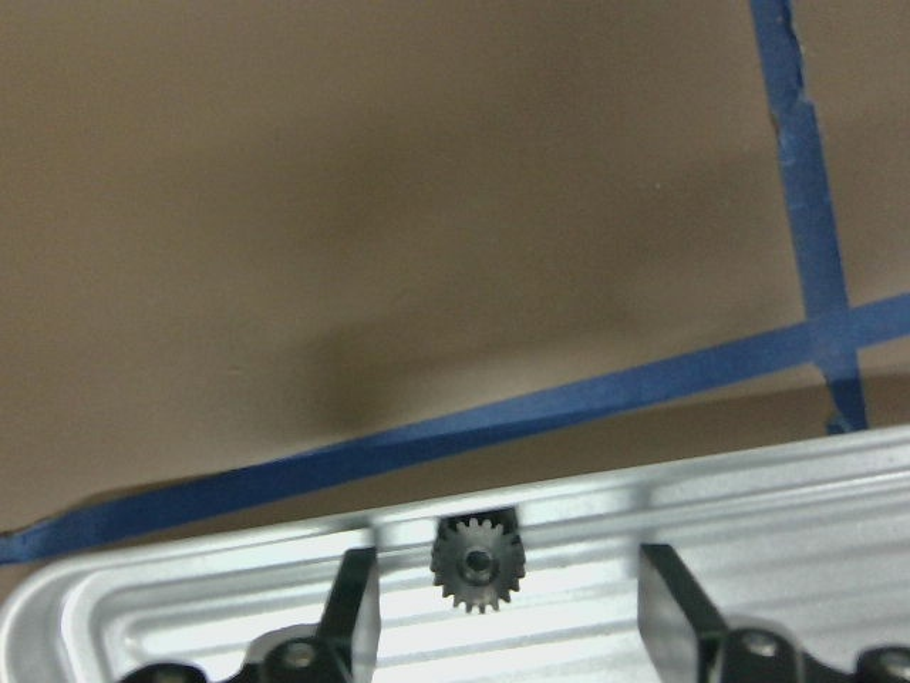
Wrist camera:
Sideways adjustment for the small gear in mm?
left by 7 mm
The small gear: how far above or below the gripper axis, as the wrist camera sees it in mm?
up by 12 mm
